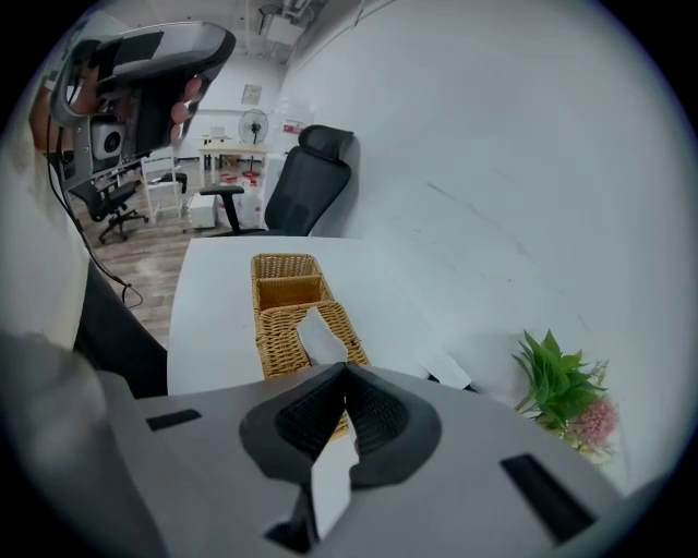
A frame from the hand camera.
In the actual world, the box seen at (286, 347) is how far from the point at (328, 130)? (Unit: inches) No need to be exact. 37 inches
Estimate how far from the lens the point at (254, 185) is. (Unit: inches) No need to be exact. 55 inches
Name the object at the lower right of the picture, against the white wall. Green leaves with a pink flower
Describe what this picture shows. A gripper holds something white over a wicker basket on a white table, with office chairs, a fan and another hand-held device in the room behind.
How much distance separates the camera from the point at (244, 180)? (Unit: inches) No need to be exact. 53 inches
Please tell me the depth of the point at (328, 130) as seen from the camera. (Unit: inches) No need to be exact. 25 inches
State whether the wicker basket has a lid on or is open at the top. The wicker basket is open at the top.
